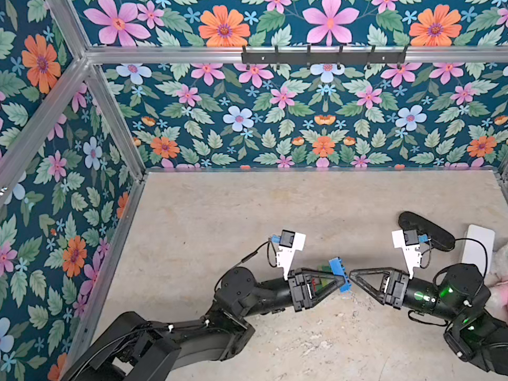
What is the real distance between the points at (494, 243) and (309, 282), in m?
0.561
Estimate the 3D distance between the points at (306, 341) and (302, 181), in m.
0.496
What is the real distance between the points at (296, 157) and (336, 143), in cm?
13.4
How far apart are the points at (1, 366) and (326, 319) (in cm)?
65.4
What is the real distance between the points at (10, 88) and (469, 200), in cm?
115.5
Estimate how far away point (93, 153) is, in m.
1.032
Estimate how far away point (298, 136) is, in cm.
116.8
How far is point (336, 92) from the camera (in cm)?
105.5
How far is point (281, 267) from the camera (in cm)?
72.7
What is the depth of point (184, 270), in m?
1.004
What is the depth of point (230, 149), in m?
1.204
